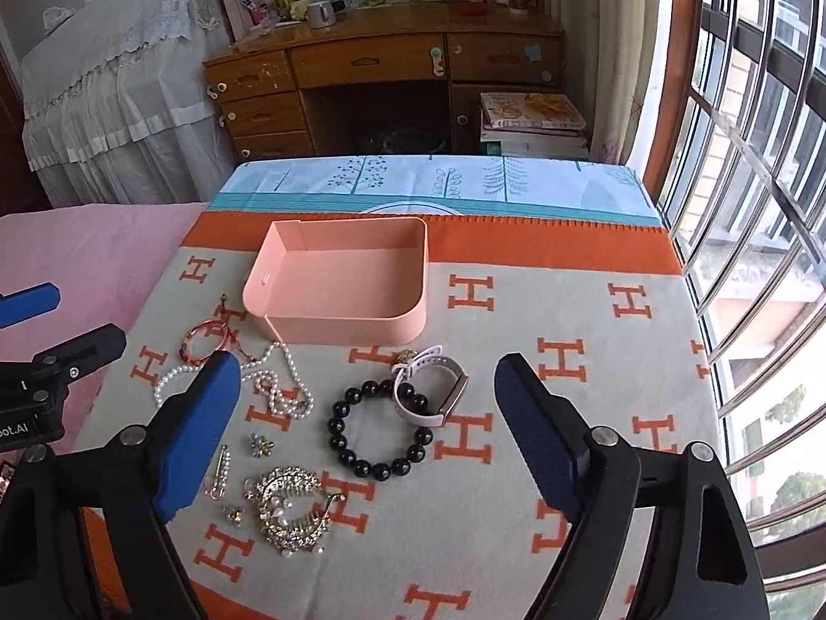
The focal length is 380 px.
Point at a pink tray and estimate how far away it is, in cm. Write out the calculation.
Position in the image: (334, 281)
Opposite edges: (248, 279), (425, 281)
Span in pixels = √((425 − 248)² + (281 − 279)²) = 177 px
True span ≈ 18.7 cm
Distance = focal length × true span ÷ span in pixels = 380 × 18.7 ÷ 177 = 40.1 cm
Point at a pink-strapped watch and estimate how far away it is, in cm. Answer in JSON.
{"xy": [429, 356], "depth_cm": 31.9}
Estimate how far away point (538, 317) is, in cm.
34.2
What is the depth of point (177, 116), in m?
1.23
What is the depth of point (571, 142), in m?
0.79
